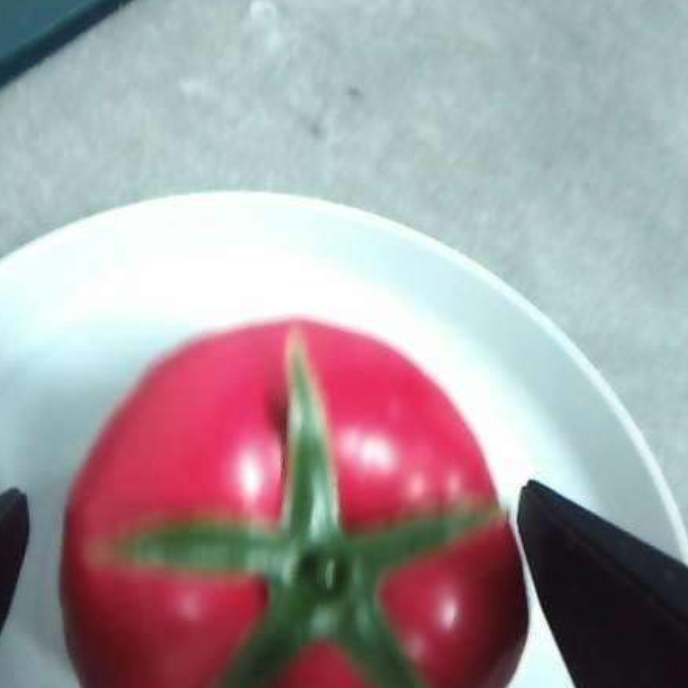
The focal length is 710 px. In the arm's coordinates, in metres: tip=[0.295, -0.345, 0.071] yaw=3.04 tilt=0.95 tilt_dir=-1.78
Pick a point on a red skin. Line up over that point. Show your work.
Red skin: pixel (230, 477)
Spot straight below the gripper: (281, 504)
Error right in the image ≈ -0.011 m
Error up in the image ≈ -0.005 m, ignoring height (the point only appears above the landing spot because of the viewpoint)
Image right, in the arm's axes = (cos(yaw), sin(yaw)) = (cos(3.04), sin(3.04)) = (-0.995, 0.101)
Image up, in the arm's axes = (-sin(yaw), cos(yaw)) = (-0.101, -0.995)
Move = error right × image right + error up × image up = -0.011 × (-0.995, 0.101) + (-0.005) × (-0.101, -0.995) = (0.011, 0.004) m
Goal = tip + move = (0.295, -0.345) + (0.011, 0.004) = (0.306, -0.341) m
Length of the move = √(0.011² + 0.004²) = 0.012 m
Lined up to begin with (within 0.02 m)? 0.012 < 0.02, so yes
